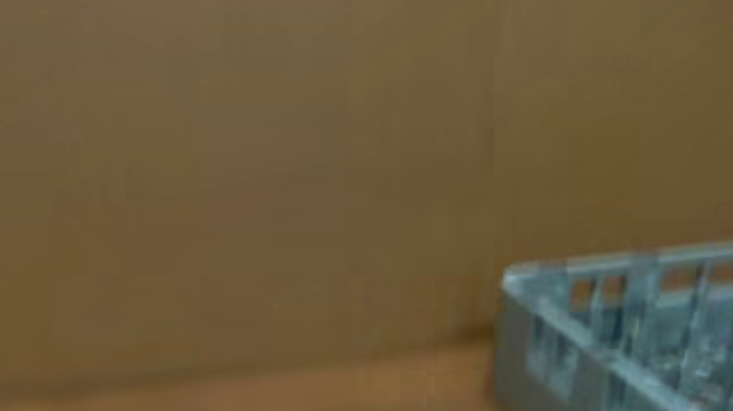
### Quick one: depth of point (281, 67)? [centimeters]
Approx. 61.3 centimeters.

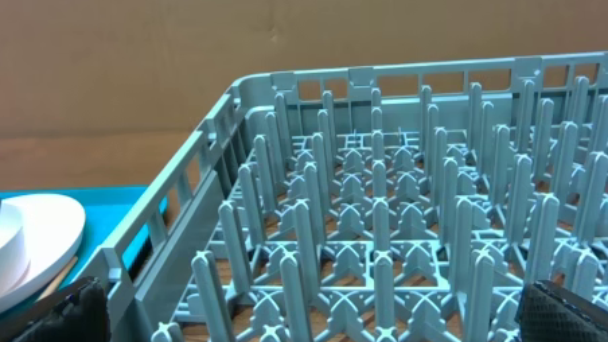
### Quick one: depth of point (342, 304)? [centimeters]
Approx. 30.7 centimeters.

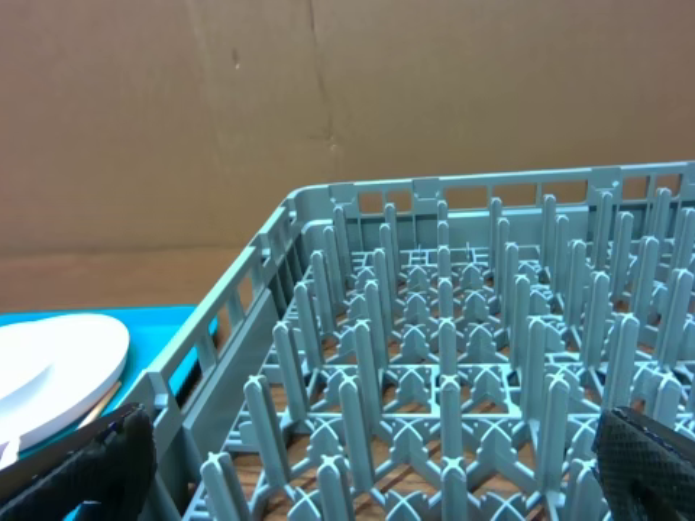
### Quick one: depth of point (131, 395)? [centimeters]
Approx. 24.8 centimeters.

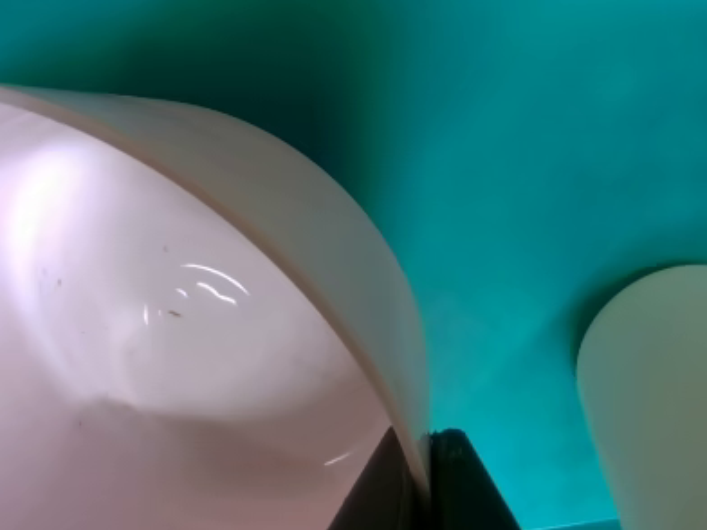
### Quick one: depth of the bowl seen at (119, 318)? [centimeters]
Approx. 14.4 centimeters.

